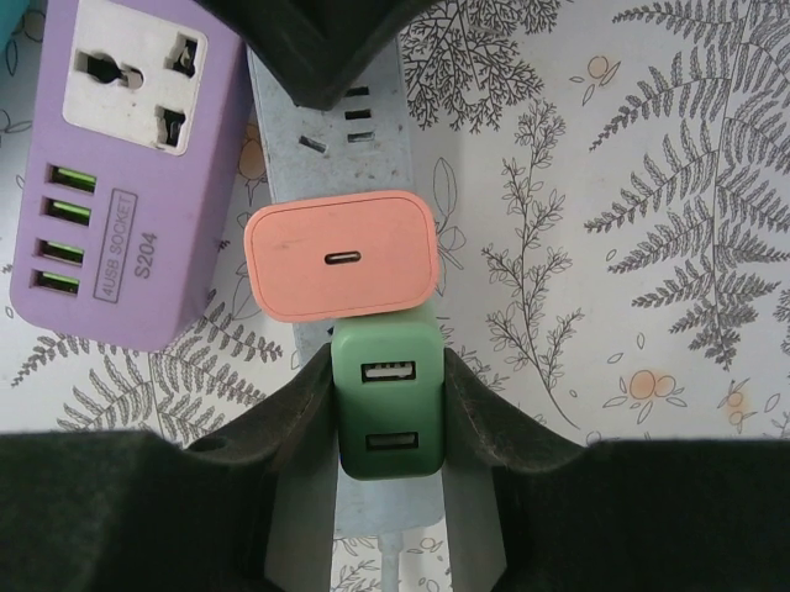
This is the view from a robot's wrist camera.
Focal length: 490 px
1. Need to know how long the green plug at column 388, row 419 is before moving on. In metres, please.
0.041 m
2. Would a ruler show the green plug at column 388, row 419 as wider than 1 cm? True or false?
True
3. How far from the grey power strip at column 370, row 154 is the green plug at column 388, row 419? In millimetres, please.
77 mm
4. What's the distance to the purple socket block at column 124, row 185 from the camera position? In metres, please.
0.138 m
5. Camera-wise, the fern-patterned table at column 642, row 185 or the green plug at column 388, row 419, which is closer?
The green plug
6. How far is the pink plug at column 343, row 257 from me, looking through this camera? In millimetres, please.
109 mm
